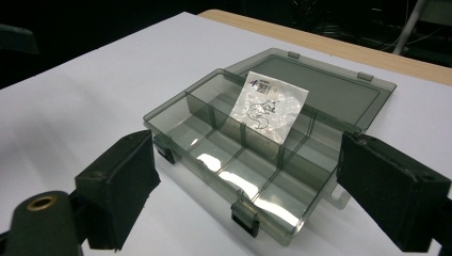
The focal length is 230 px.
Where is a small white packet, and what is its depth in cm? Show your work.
Location: (270, 100)
Opposite edges: (241, 94), (296, 118)
Apparent size = √((296 - 241)² + (118 - 94)²) = 60 px
Real size ≈ 7.4 cm
Depth = focal length × real size / apparent size = 230 × 7.4 / 60 = 28.4 cm
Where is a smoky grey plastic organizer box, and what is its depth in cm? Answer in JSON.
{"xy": [273, 178], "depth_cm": 24.0}
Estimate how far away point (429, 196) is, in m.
0.061
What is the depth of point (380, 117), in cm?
28.6
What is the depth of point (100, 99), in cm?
36.6
